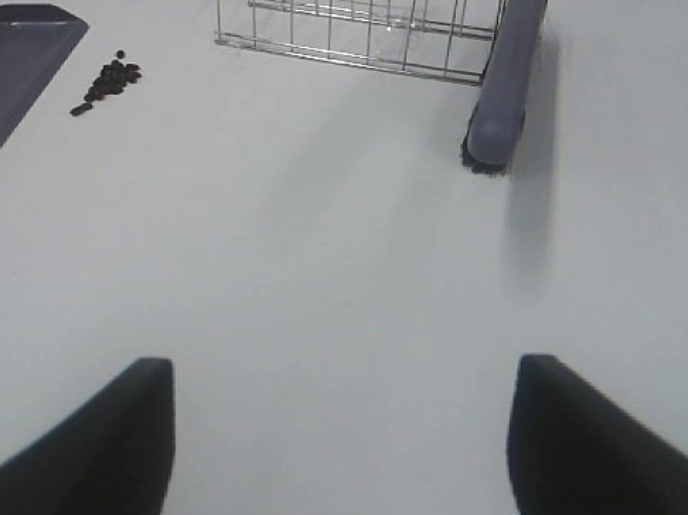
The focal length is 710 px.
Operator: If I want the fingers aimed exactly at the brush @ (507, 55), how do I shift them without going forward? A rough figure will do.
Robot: 125 mm to the right, 4 mm up
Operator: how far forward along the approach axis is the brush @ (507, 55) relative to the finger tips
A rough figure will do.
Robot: 403 mm
